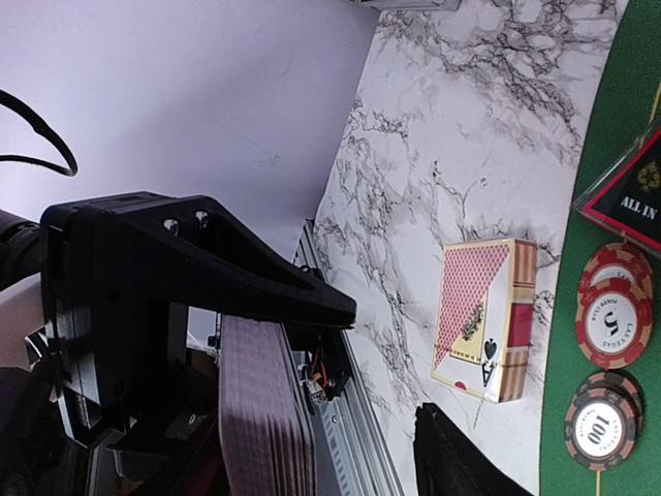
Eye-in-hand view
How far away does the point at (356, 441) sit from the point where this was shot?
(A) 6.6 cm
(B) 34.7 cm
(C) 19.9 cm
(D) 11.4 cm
B
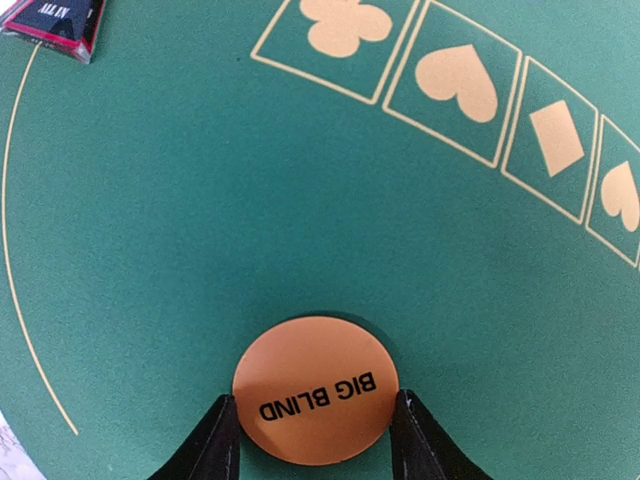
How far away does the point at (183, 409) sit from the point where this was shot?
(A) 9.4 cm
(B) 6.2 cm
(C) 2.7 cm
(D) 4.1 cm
A
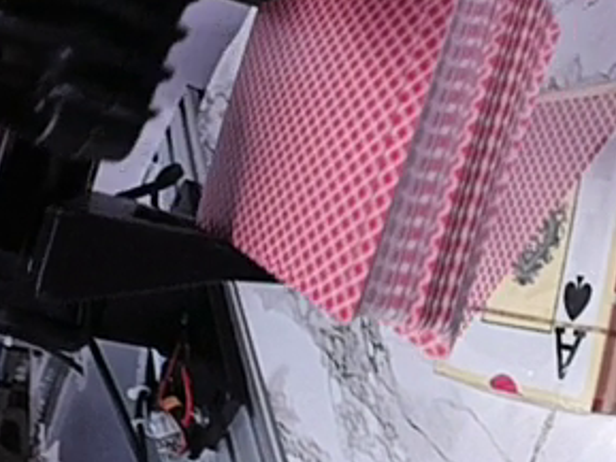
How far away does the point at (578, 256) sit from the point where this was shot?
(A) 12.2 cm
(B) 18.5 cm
B
